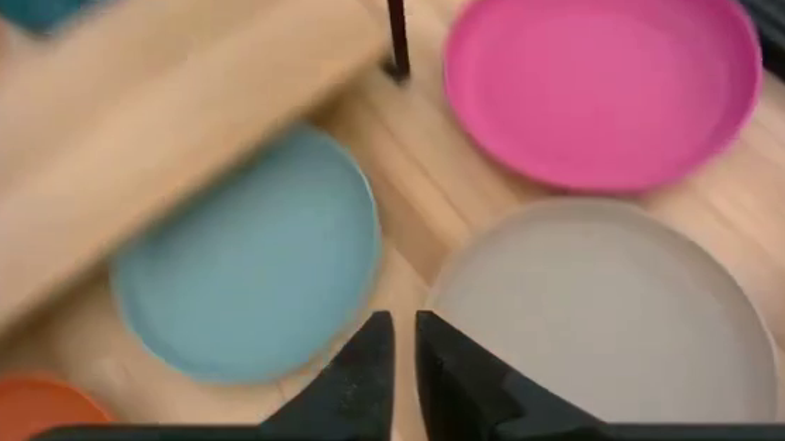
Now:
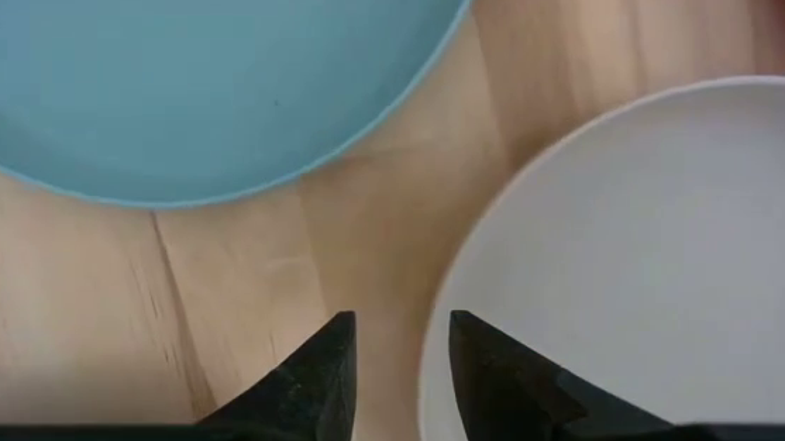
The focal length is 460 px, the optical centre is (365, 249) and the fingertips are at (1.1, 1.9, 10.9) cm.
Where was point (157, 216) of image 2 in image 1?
[280, 383]
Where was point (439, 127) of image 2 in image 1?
[392, 288]
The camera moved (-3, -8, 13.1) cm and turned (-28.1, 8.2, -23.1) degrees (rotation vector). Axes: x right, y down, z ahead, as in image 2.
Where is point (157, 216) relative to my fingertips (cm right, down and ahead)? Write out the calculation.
Match in image 1: (280, 383)
Lens distortion: small
Corrected for the turn = (280, 383) rotated by (28.1, -8.2, 23.1) degrees = (209, 99)
Parallax in y = 99 - 216 = -117 px
Pixels from centre = 99 - 249 = -150 px
Depth = (focal length * move down - pixels from centre * move ahead) / parallax = (460 * (-8) - (-150) * 13.1) / (-117) = (-3680 - (-1965)) / (-117) = -1715 / (-117) = 14.7 cm
Right of the camera = (x - centre x) * depth / focal length = (157 - 365) * 14.7 / 460 = -6.6 cm
Down from the camera = (y - centre y) * depth / focal length = (216 - 249) * 14.7 / 460 = -1.1 cm
From the fingertips = (right, down, depth) - fingertips = (-6.6, -1.1, 14.7) - (1.1, 1.9, 10.9) = (-7.7, -3.0, 3.8) cm
Between the fingers? no
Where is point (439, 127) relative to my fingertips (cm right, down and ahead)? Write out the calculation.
Match in image 1: (392, 288)
Lens distortion: small
Corrected for the turn = (392, 288) rotated by (28.1, -8.2, 23.1) degrees = (356, 52)
Parallax in x = 356 - 439 = -83 px
Pixels from centre = 356 - 365 = -9 px
Depth = (focal length * move right - pixels from centre * move ahead) / parallax = (460 * (-3) - (-9) * 13.1) / (-83) = (-1380 - (-117.9)) / (-83) = -1262.1 / (-83) = 15.2 cm
Right of the camera = (x - centre x) * depth / focal length = (439 - 365) * 15.2 / 460 = 2.4 cm
Down from the camera = (y - centre y) * depth / focal length = (127 - 249) * 15.2 / 460 = -4.0 cm
From the fingertips = (right, down, depth) - fingertips = (2.4, -4.0, 15.2) - (1.1, 1.9, 10.9) = (1.3, -5.9, 4.3) cm
Between the fingers? no
